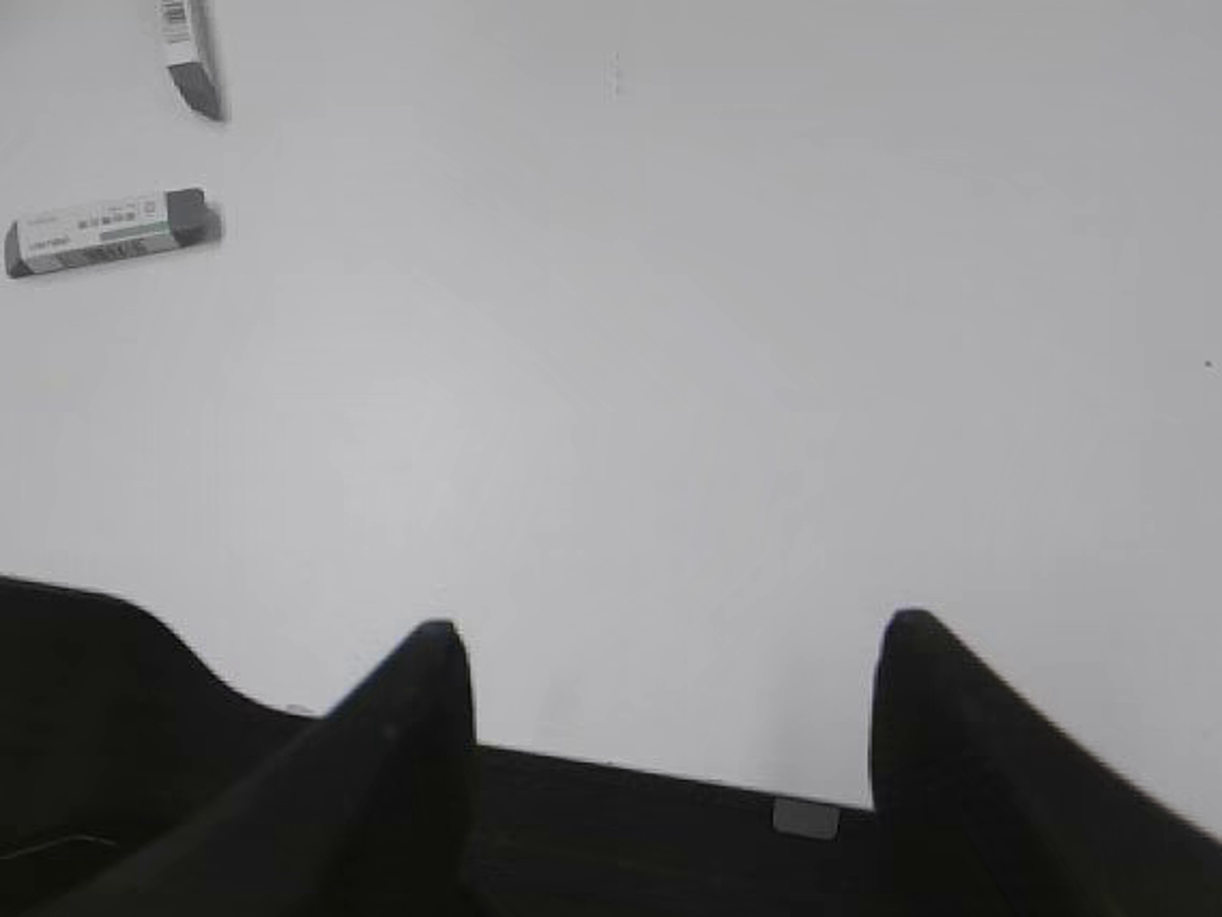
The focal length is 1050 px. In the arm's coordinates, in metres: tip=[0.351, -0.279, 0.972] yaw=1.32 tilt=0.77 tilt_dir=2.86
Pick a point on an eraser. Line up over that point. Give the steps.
Eraser: pixel (108, 230)
Going straight down, the gripper lands at: (652, 789)
Error right in the image ~ -0.169 m
Error up in the image ~ 0.169 m
Image right, in the arm's axes = (cos(yaw), sin(yaw)) = (cos(1.32), sin(1.32)) = (0.248, 0.969)
Image up, in the arm's axes = (-sin(yaw), cos(yaw)) = (-0.969, 0.248)
Move = error right * image right + error up * image up = -0.169 * (0.248, 0.969) + 0.169 * (-0.969, 0.248) = (-0.206, -0.122) m
Goal = tip + move = (0.351, -0.279) + (-0.206, -0.122) = (0.145, -0.401) m
Length of the move = sqrt((-0.206)**2 + (-0.122)**2) = 0.239 m
Lined up already (within 0.02 m)? 0.239 >= 0.02, so no
